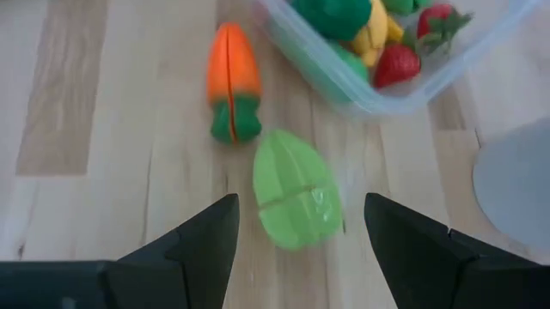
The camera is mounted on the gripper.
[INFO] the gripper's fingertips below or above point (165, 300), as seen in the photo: Above
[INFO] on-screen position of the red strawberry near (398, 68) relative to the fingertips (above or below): Above
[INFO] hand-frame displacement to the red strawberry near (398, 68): Right 3 inches; up 2 inches; forward 5 inches
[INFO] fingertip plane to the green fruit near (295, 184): 2 inches
